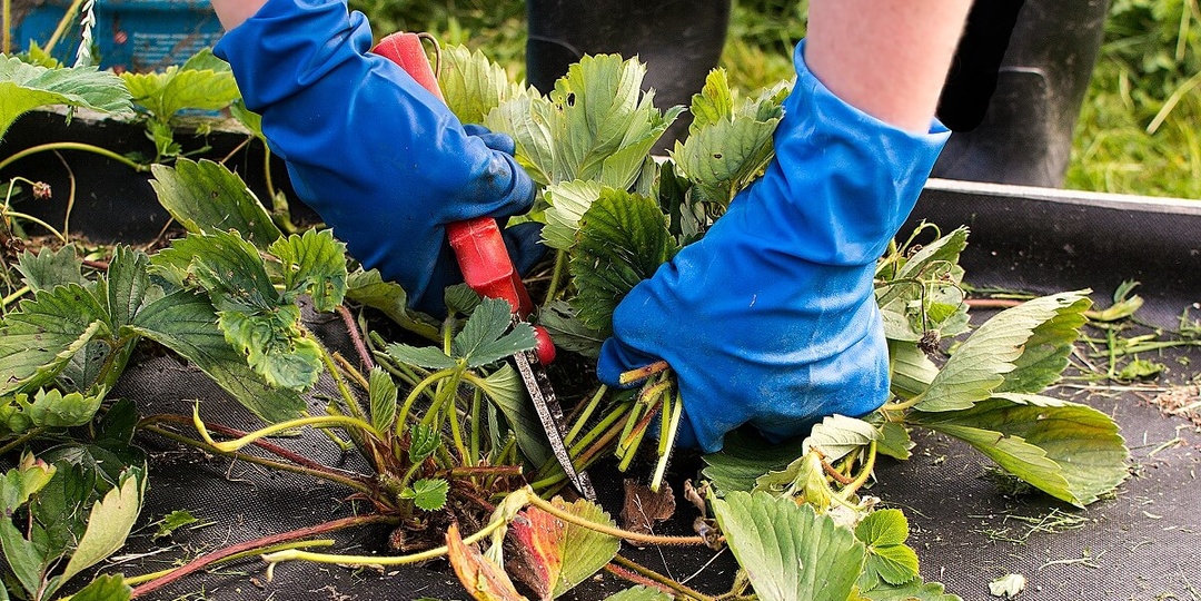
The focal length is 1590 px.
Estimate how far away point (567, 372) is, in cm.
71.1
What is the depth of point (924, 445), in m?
0.704
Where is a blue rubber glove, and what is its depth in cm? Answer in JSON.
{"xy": [784, 281], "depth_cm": 61.2}
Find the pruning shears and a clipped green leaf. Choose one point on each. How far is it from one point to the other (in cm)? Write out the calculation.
Pruning shears: at (494, 274), depth ≈ 64.7 cm
Clipped green leaf: at (1041, 442), depth ≈ 67.0 cm
Offset across the image ≈ 24.0 cm
Depth offset = 67.0 − 64.7 = 2.3 cm
Distance = √(offset across the image² + depth offset²) = √(24.0² + 2.3²) = 24.1 cm
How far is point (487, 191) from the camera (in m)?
0.652
